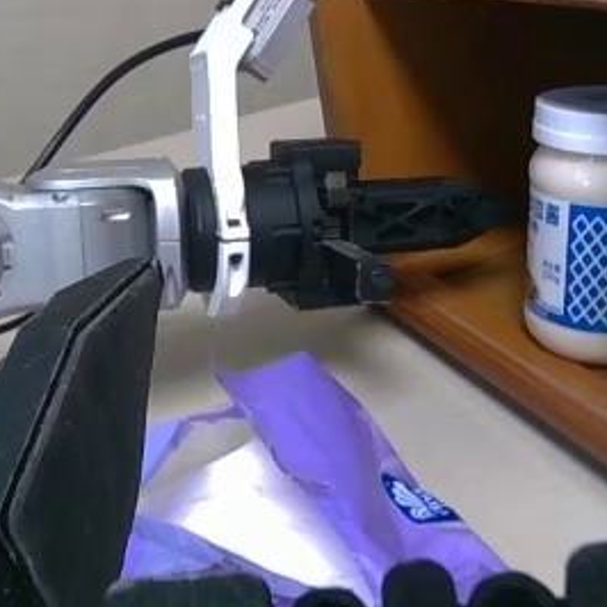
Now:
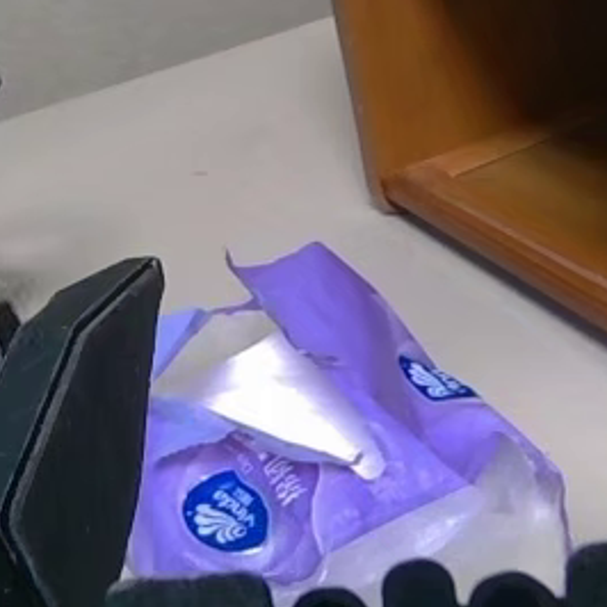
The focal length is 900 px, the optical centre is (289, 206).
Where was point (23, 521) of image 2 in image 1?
on the gripper
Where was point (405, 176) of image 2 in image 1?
hidden
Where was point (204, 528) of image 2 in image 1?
out of view
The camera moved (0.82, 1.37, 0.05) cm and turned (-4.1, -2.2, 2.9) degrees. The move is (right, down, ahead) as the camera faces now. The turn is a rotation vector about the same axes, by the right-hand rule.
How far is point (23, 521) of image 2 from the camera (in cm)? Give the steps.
Same point in image 1: it moves with the camera, so can't triangulate
Depth: about 6.9 cm
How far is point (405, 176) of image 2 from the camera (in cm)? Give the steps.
Same point in image 1: hidden, so can't triangulate
Depth: about 40.3 cm
